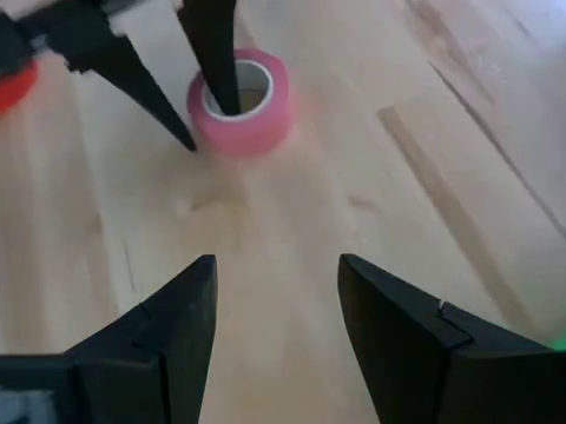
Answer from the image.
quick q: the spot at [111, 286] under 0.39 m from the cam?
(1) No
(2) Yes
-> (2)
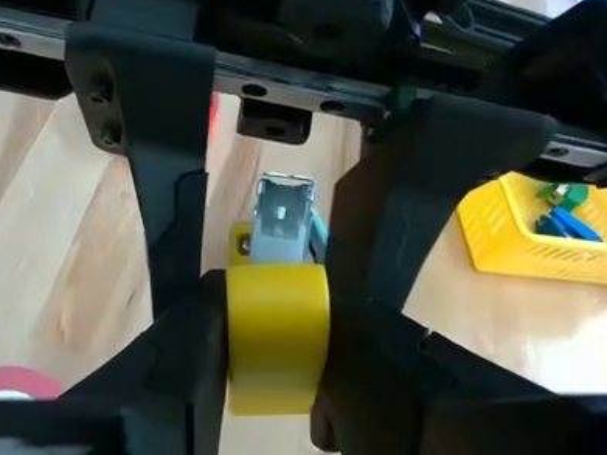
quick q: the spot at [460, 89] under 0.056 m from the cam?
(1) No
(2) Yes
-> (1)
